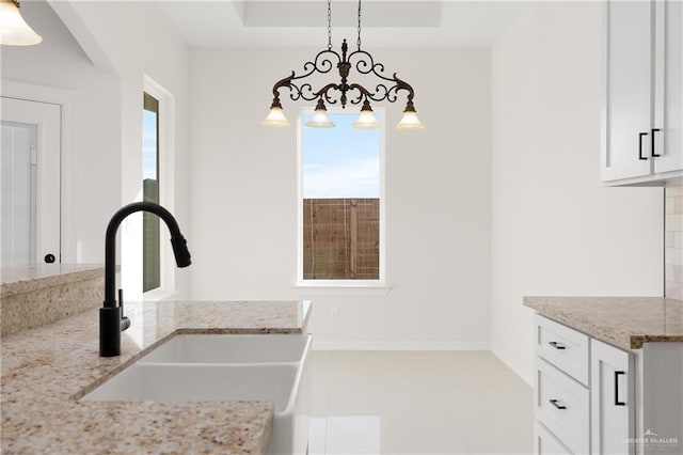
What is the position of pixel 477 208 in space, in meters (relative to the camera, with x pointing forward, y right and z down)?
(5.60, 1.34, -0.18)

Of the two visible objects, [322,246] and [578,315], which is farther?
[322,246]

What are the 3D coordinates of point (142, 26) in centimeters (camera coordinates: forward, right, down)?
(424, -148, -150)

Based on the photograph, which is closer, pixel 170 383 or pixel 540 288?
pixel 170 383

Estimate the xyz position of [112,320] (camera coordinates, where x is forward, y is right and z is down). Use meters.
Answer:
(1.42, -0.57, 0.23)

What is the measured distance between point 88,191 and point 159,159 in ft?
4.37

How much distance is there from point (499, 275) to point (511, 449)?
2.35m

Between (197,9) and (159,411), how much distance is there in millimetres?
4263

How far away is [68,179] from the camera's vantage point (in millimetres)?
3771

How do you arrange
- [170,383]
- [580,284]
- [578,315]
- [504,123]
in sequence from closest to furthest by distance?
[170,383], [578,315], [580,284], [504,123]

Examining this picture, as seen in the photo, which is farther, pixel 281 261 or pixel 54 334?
pixel 281 261

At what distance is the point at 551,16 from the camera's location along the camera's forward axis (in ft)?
13.4

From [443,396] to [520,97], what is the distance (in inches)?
97.7

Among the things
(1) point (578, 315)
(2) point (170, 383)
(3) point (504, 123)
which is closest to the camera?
(2) point (170, 383)

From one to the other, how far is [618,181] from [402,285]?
11.1 feet

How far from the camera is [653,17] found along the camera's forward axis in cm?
213

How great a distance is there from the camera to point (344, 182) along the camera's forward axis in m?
5.81

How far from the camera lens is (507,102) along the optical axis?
5066 millimetres

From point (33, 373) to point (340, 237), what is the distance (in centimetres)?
461

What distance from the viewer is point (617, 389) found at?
1.78 metres

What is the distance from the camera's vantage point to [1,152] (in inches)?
141

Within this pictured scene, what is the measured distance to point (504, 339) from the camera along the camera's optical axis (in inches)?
202

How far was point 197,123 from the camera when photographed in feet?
18.4
